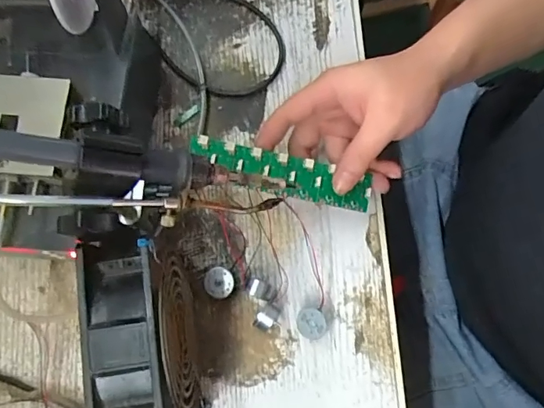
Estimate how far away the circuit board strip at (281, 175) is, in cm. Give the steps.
Endpoints: (189, 148), (370, 196)
True size ~ 13.9 cm
Size in pixels = sqrt((370 - 189)**2 + (196 - 148)**2) = 187 px
Focal length ~ 460 px
Distance from the camera = focal length * true size / size in pixels = 460 * 13.9 / 187 = 34.2 cm
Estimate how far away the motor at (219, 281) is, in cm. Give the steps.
Endpoints: (219, 266), (219, 300)
True size ~ 2.7 cm
Size in pixels = 300 - 266 = 34 px
Distance from the camera = focal length * true size / size in pixels = 460 * 2.7 / 34 = 36.5 cm
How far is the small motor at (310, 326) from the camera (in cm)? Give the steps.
Endpoints: (312, 306), (312, 341)
True size ~ 2.7 cm
Size in pixels = 341 - 306 = 35 px
Distance from the camera = focal length * true size / size in pixels = 460 * 2.7 / 35 = 35.5 cm
